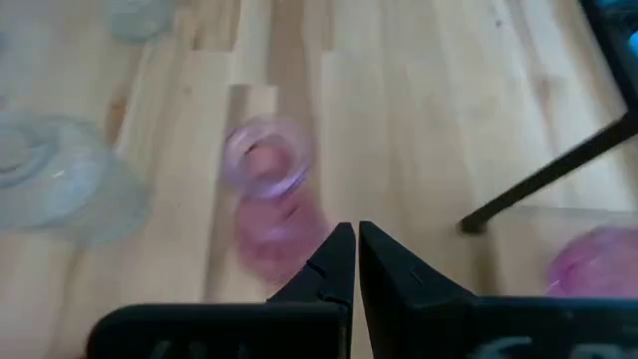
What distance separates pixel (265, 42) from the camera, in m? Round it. 0.33 metres
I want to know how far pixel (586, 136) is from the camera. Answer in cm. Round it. 32 centimetres
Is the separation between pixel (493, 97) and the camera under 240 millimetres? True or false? false
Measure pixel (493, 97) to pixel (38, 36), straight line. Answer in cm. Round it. 45 centimetres
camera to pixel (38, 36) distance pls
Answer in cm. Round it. 31 centimetres
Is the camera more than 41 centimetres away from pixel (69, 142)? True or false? false
